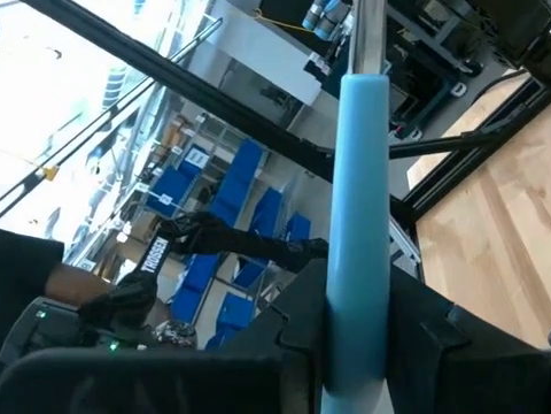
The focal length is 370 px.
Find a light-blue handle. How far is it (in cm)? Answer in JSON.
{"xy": [358, 277], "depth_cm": 7.8}
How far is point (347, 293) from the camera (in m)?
0.08
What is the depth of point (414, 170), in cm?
87.7
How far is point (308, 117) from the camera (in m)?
5.54
